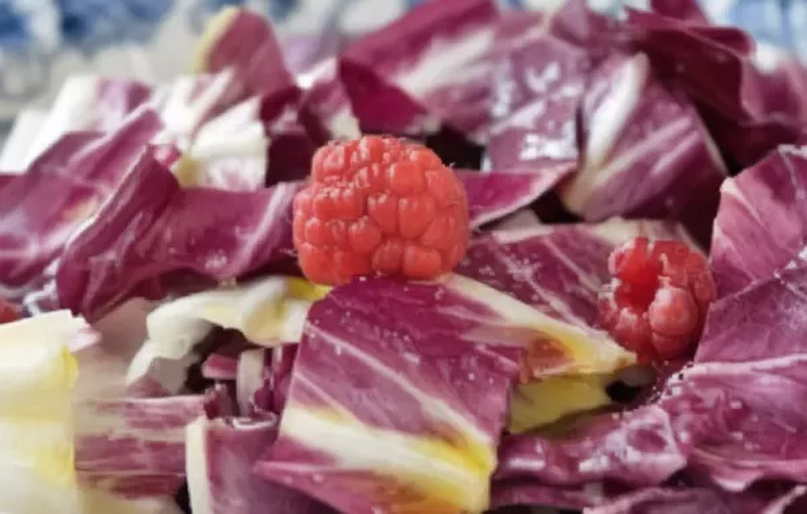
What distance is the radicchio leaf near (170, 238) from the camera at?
Approx. 23.8 cm
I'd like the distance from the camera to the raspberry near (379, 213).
Approx. 21.5 cm
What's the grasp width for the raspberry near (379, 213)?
Approx. 2.1 cm
